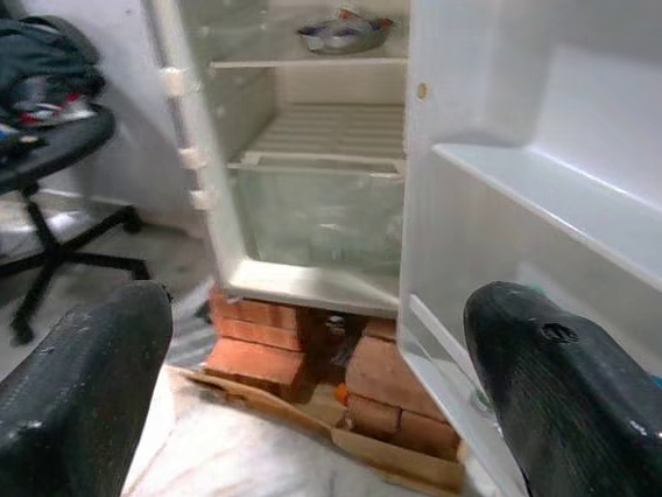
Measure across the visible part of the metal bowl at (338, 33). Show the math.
True size ≈ 13.7 cm
Opposite edges: (304, 39), (393, 25)
Size in the image = √((393 - 304)² + (39 - 25)²) = 90 px
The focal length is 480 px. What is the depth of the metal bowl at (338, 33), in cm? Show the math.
Distance = focal length × true size / size in the image = 480 × 13.7 / 90 = 73.1 cm
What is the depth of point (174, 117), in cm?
76.5
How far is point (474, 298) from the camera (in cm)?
10.0
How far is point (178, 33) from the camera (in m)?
0.705
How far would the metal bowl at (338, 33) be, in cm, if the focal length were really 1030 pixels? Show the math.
Distance = focal length × true size / size in the image = 1030 × 13.7 / 90 = 156.8 cm
